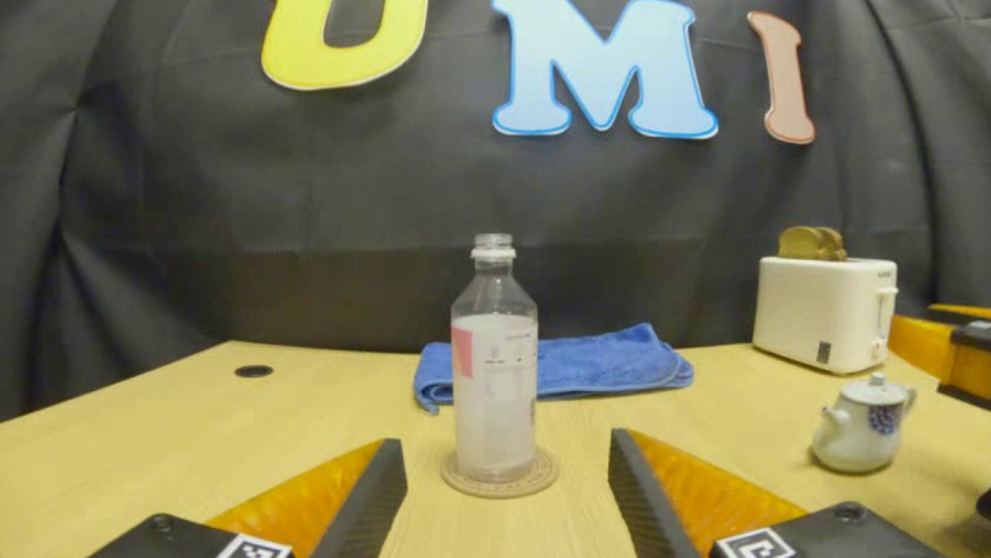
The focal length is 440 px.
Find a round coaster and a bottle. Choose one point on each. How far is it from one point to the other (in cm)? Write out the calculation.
Round coaster: at (540, 475), depth ~ 30.6 cm
Bottle: at (491, 308), depth ~ 29.6 cm
Gap in the image plane ~ 16.2 cm
Depth gap = 30.6 - 29.6 = 1.0 cm
Total distance = sqrt(gap in the image plane**2 + depth gap**2) = sqrt(16.2**2 + 1.0**2) = 16.2 cm
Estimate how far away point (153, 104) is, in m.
0.618
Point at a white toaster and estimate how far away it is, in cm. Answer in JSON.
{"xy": [826, 301], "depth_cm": 44.6}
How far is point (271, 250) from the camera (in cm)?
64.4
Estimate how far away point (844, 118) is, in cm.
65.2
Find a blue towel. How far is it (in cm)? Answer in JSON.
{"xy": [613, 363], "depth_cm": 54.0}
